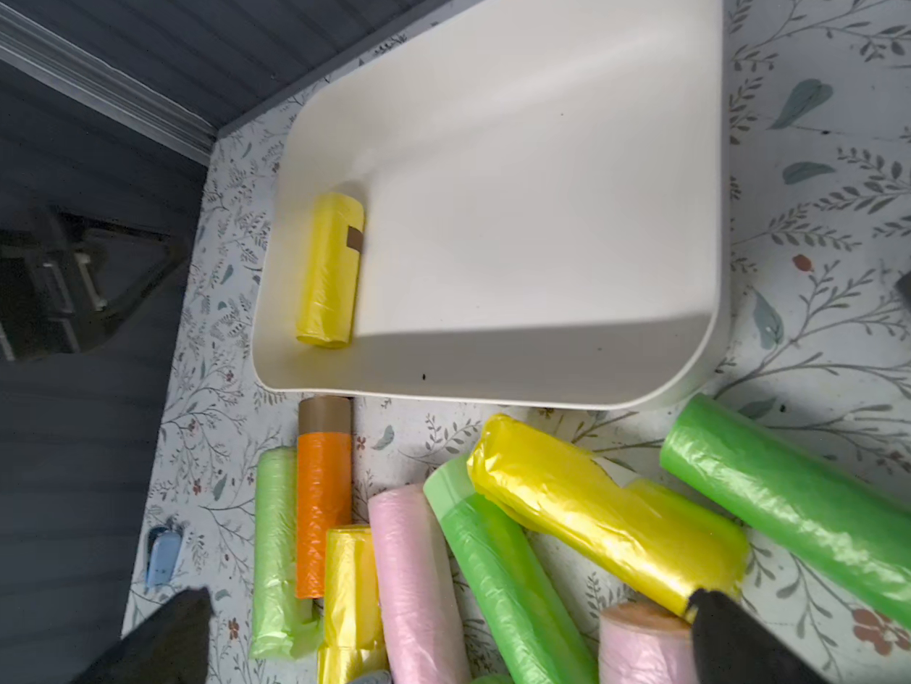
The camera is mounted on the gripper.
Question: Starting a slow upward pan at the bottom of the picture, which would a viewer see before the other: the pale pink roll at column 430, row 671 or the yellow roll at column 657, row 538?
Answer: the pale pink roll

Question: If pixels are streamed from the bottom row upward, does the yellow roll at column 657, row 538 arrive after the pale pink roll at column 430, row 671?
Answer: yes

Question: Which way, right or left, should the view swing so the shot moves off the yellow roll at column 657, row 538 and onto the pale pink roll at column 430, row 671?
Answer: left

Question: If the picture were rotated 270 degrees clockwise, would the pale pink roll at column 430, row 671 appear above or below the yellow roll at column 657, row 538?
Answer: below

